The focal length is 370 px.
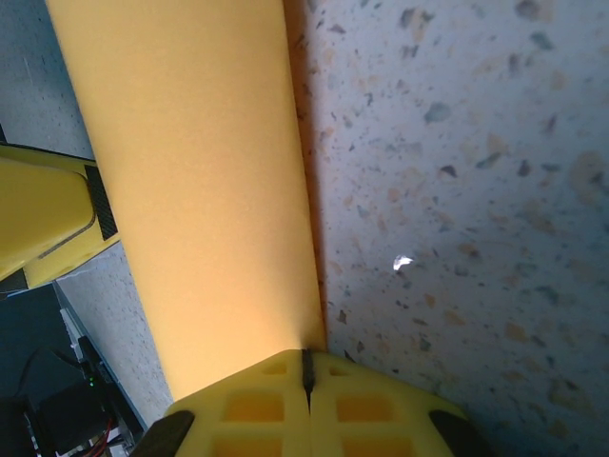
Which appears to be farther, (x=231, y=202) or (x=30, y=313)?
(x=30, y=313)

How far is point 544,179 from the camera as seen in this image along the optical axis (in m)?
0.044

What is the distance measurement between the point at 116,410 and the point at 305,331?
400mm

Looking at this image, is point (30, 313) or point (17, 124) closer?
point (17, 124)

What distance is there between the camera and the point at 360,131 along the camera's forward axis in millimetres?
62

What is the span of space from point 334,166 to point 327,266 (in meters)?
0.022

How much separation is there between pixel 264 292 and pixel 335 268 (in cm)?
1.9

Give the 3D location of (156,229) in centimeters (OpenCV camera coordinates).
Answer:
(-3.8, -0.1, 9.4)

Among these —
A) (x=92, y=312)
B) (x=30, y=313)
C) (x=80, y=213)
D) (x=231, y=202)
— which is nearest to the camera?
(x=231, y=202)

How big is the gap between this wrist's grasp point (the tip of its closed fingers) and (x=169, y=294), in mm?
44

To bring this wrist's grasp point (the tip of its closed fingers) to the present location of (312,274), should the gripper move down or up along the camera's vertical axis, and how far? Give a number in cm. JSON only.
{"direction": "up", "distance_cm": 2.5}

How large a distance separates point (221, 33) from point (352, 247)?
1.78 inches

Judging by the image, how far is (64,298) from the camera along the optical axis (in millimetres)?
578

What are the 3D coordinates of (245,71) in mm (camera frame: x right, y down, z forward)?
(-11, -29, 66)

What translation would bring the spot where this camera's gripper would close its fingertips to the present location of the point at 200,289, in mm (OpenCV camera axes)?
(-29, -20, 3)

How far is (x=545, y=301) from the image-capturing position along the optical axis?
4.8 cm

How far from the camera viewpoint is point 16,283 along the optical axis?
0.145m

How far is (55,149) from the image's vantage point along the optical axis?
0.270 metres

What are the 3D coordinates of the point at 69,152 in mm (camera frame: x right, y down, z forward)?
(-150, -51, 235)

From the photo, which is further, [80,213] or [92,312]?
[92,312]

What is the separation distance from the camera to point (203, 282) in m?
0.094

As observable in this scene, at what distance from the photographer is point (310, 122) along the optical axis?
2.76 inches

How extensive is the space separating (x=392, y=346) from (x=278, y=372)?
0.081 feet

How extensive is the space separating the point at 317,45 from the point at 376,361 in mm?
61

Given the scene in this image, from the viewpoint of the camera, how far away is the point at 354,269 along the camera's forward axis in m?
0.073

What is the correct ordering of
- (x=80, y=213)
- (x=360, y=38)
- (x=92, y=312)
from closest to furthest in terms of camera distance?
(x=360, y=38)
(x=80, y=213)
(x=92, y=312)

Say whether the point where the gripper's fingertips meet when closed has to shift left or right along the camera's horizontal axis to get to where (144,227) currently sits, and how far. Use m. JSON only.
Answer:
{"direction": "left", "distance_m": 0.043}
